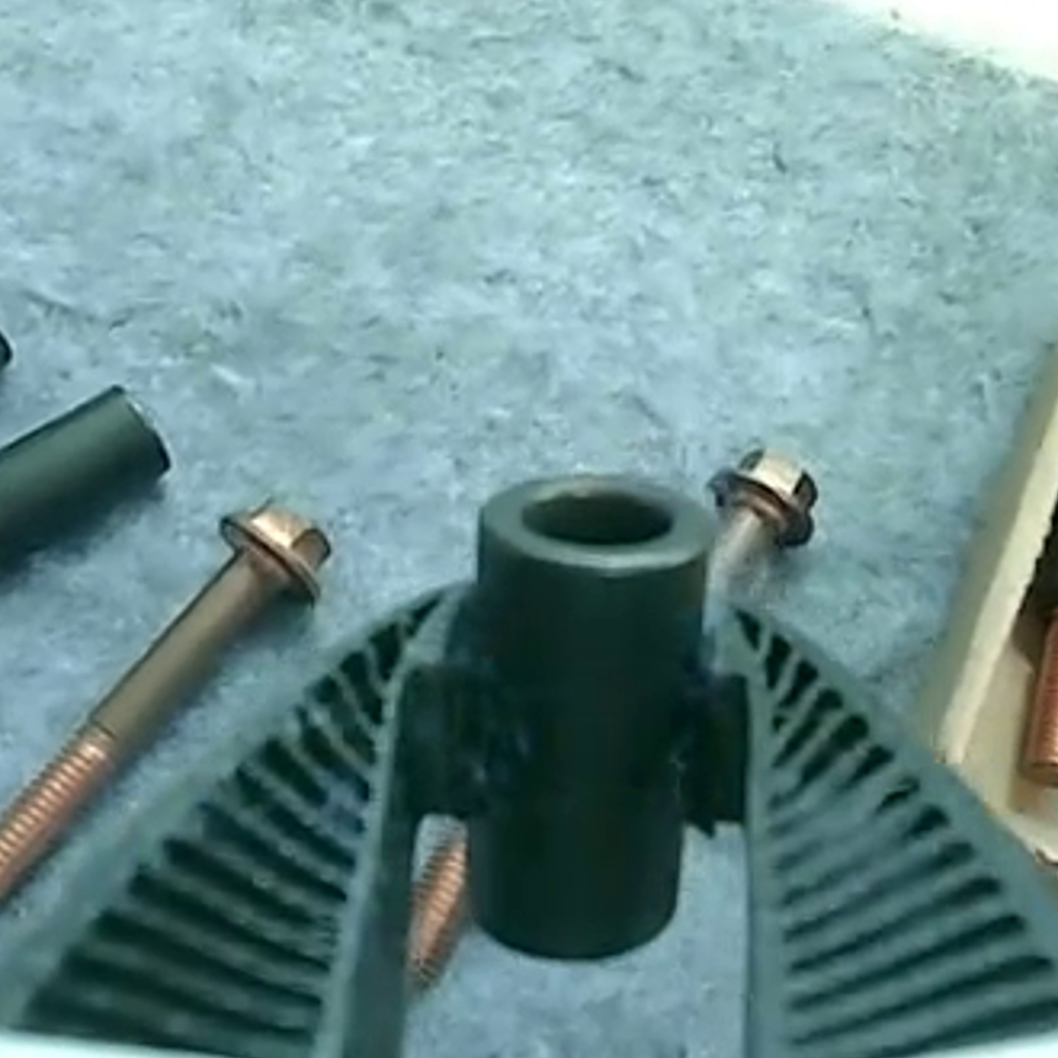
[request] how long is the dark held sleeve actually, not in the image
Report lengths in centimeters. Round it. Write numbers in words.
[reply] four centimetres
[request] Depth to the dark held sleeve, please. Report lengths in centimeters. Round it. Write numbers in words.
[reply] eleven centimetres
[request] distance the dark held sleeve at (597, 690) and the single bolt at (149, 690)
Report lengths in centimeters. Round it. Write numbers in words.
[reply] fifteen centimetres
